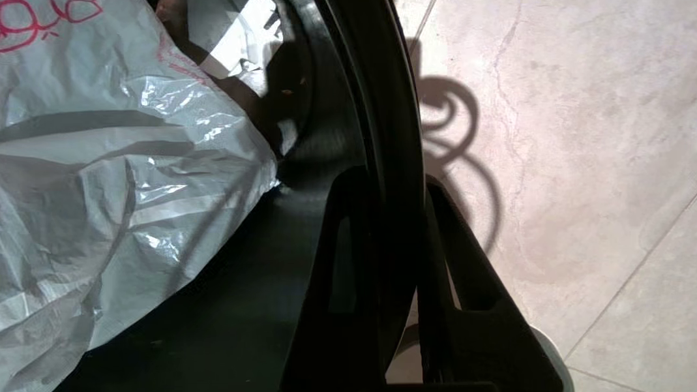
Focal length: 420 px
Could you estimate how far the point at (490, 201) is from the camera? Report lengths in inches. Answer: 15.0 inches
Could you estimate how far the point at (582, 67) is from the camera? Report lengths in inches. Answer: 13.0 inches
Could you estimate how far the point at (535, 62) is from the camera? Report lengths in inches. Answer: 12.9 inches
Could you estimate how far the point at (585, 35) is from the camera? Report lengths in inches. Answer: 12.6 inches
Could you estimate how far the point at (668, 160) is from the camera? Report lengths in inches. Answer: 14.3 inches
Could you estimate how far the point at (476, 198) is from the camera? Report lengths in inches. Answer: 14.9 inches
